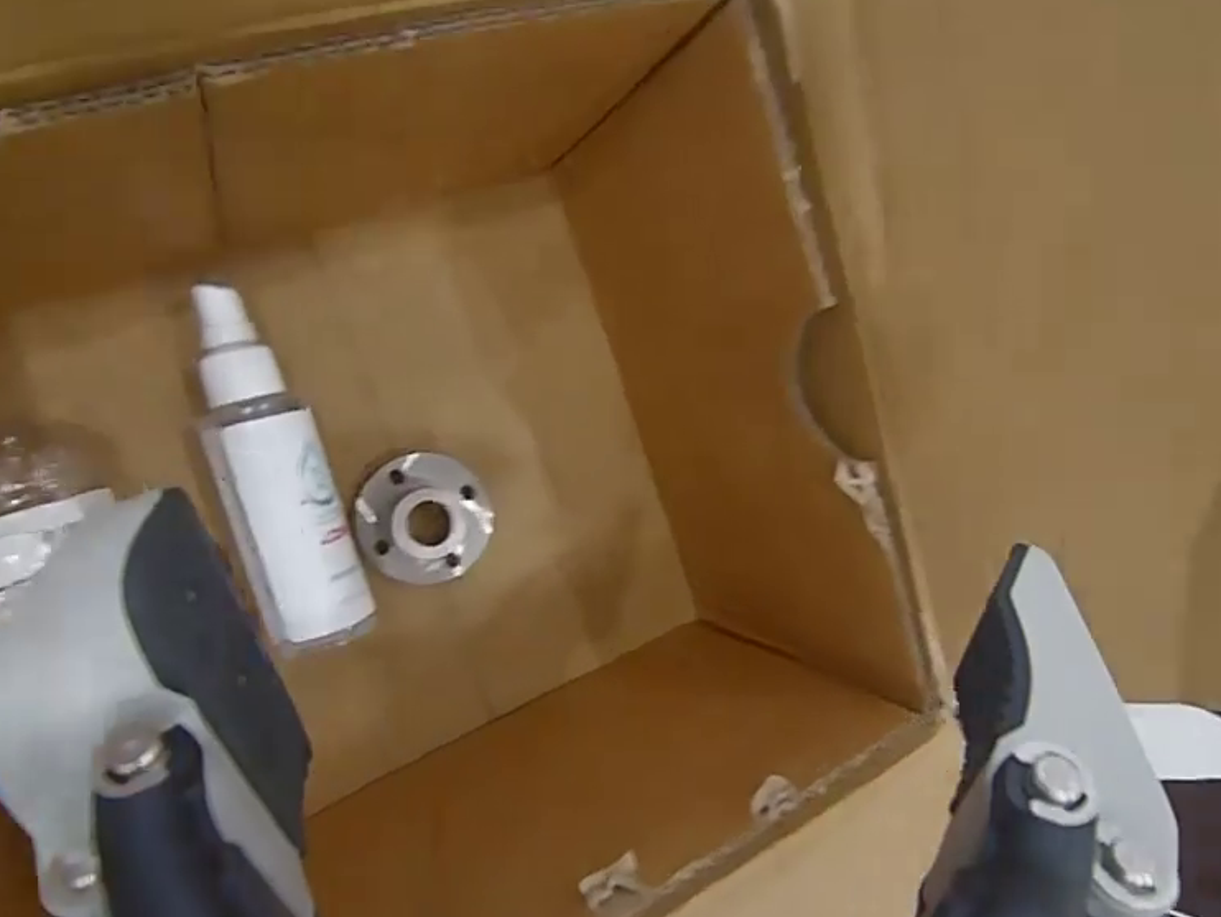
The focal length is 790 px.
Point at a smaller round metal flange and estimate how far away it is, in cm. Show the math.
Pixel: (420, 516)
Edge pixels: (375, 470), (471, 565)
Size in pixels = √((471 - 375)² + (565 - 470)²) = 135 px
Actual size ≈ 5.5 cm
Depth = focal length · actual size / size in pixels = 790 · 5.5 / 135 = 32.2 cm
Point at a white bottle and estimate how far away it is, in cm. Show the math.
Pixel: (259, 437)
Edge pixels: (210, 286), (328, 644)
Size in pixels = √((328 - 210)² + (644 - 286)²) = 377 px
Actual size ≈ 13.8 cm
Depth = focal length · actual size / size in pixels = 790 · 13.8 / 377 = 28.9 cm
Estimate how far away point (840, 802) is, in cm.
24.2
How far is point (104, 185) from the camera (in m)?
0.198
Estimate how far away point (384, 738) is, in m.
0.337
